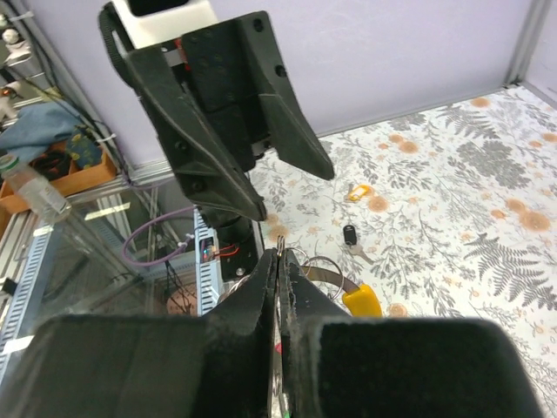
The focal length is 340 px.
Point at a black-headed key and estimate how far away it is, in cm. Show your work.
Pixel: (350, 236)
Opposite edges: (348, 224), (351, 246)
Size in the image = sqrt((351 - 348)^2 + (246 - 224)^2) = 22 px
Real size: about 4.2 cm
Distance = focal length * real size / size in the image = 340 * 4.2 / 22 = 64.9 cm
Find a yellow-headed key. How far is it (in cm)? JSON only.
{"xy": [359, 191], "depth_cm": 69.1}
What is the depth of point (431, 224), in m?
0.61
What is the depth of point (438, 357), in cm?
3.2
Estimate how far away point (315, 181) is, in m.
0.73
